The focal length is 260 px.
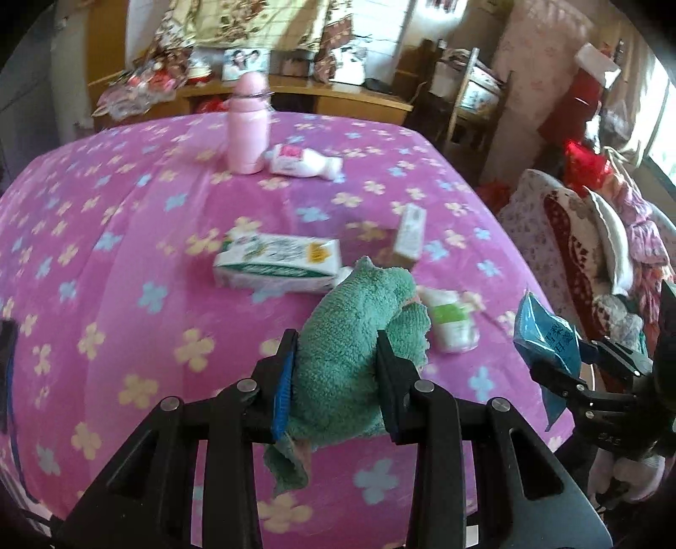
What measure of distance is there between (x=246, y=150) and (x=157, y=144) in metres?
0.286

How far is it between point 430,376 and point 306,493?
0.525 feet

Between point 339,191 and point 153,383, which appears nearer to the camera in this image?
point 153,383

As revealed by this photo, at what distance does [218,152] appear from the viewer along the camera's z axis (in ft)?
1.390

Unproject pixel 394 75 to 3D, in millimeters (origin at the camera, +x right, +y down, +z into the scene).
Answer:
(394, -1320, 1309)

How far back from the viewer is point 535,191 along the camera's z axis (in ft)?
2.507

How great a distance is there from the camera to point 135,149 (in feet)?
1.340

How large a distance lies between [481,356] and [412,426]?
24.7 centimetres

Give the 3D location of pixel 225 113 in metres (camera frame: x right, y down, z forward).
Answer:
(-0.303, -0.451, 0.575)

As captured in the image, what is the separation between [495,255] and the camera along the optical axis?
0.382 m

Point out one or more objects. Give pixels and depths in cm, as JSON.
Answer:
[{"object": "pink flowered table", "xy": [126, 236], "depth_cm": 26.4}, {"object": "white bottle", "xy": [304, 163], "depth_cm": 37.3}, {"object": "small upright box", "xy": [410, 236], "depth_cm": 27.9}, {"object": "green-white carton", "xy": [277, 262], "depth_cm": 23.7}, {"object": "white-green wrapped packet", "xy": [452, 325], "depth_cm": 25.2}, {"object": "green towel", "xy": [355, 338], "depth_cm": 10.5}]

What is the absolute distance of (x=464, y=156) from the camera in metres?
1.299

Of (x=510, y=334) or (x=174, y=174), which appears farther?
(x=174, y=174)

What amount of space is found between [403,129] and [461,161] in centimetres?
85.7

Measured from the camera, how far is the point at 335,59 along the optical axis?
109.0cm

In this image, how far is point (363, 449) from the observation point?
7.11 inches

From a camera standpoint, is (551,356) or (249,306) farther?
(249,306)

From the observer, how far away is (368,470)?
169mm
